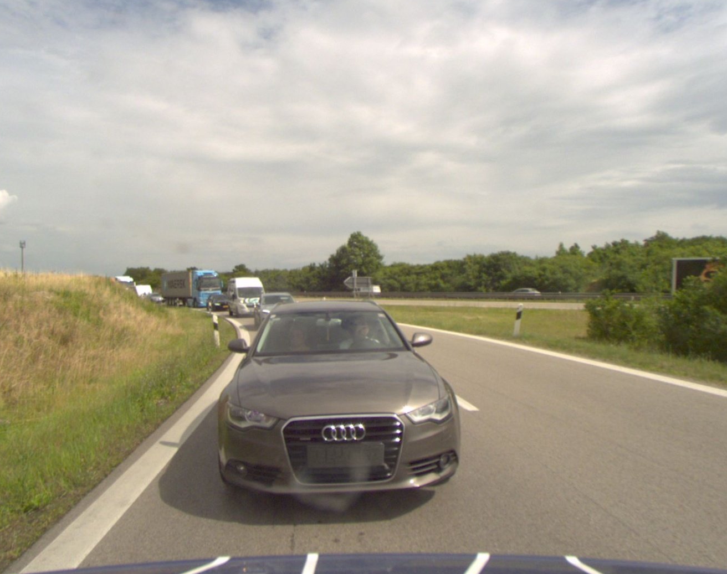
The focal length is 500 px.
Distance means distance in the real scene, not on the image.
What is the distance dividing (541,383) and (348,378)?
568cm

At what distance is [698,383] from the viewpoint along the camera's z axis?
28.7ft

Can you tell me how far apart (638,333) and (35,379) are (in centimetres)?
2066

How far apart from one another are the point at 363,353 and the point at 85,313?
14349mm

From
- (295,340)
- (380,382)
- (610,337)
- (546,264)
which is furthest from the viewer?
(546,264)

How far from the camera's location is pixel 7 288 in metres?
15.9

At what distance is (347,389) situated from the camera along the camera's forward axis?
153 inches

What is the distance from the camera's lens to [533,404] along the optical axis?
744 cm

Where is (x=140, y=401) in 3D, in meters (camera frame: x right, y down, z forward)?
(-3.32, 1.68, 7.08)

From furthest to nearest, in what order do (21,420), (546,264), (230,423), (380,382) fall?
(546,264)
(21,420)
(380,382)
(230,423)

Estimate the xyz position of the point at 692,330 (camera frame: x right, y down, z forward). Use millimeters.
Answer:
(10606, 1448, 17735)

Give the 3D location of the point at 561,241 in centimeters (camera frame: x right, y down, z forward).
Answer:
(2849, -670, 7807)

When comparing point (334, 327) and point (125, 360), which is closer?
point (334, 327)

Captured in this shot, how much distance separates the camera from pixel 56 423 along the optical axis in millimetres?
6894

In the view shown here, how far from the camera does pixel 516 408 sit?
7.19 m

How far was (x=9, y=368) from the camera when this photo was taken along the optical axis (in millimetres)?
9631

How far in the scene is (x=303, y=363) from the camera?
5.67 m

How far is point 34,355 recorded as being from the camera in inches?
422

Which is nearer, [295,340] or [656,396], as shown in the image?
[295,340]

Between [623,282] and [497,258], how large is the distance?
1816 centimetres

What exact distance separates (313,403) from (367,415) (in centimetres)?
39

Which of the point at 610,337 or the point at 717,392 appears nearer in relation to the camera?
the point at 717,392

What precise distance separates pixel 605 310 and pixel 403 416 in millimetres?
21553
